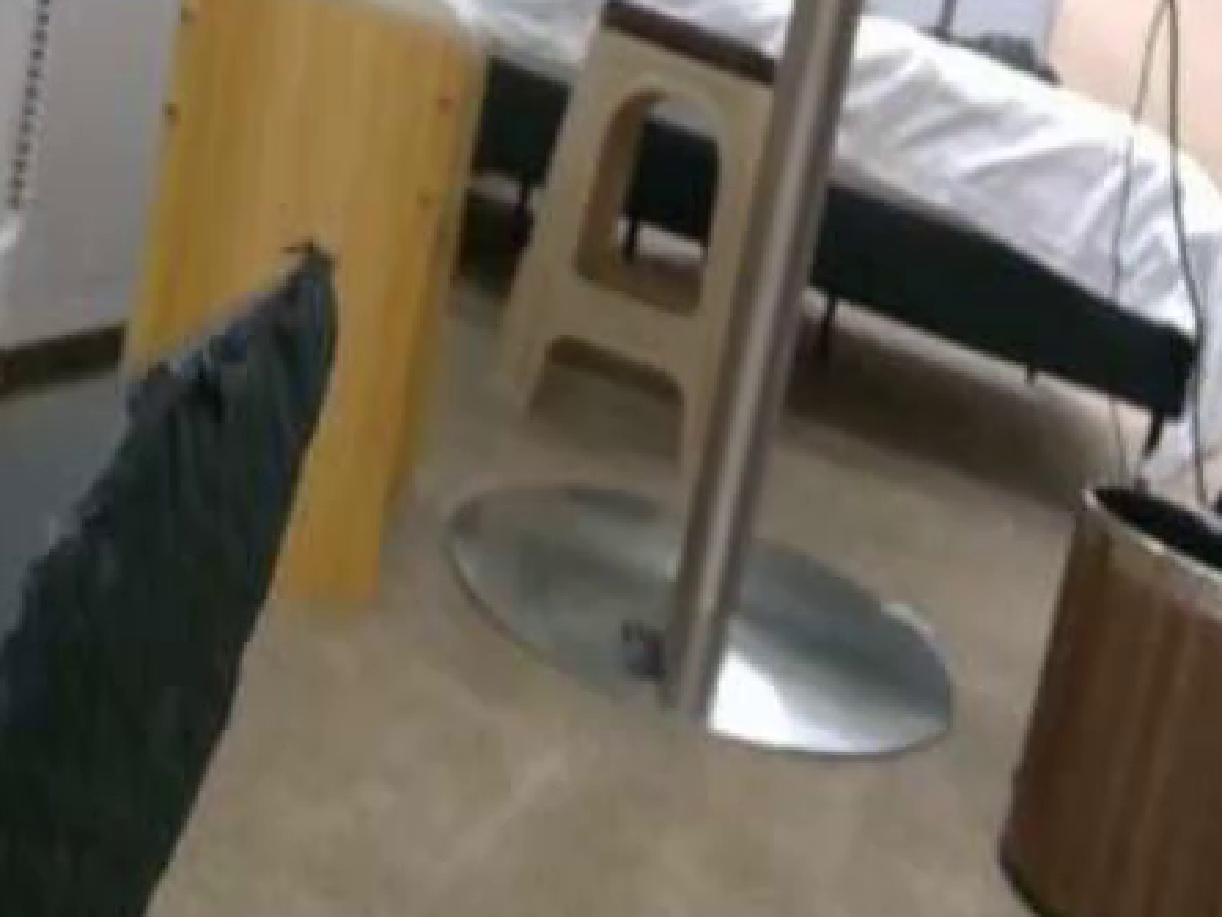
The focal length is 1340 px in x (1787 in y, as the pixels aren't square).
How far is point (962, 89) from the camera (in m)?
2.142
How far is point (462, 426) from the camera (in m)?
1.567
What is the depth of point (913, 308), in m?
2.140
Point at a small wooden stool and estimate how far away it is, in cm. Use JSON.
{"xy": [322, 116], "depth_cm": 101.1}
